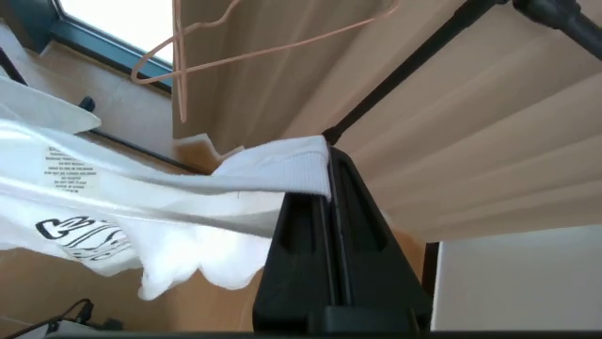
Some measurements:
range to the point at [467, 301] - 1309 millimetres
extra camera distance the point at [163, 63] compared to the point at [516, 298] - 182 millimetres
true distance the point at [19, 280] to the point at [31, 49] - 876 millimetres
depth to the point at [19, 280] - 995 millimetres
which nearer the point at [466, 319] or the point at [431, 167] - The point at [431, 167]
the point at [31, 49] depth - 1196 millimetres
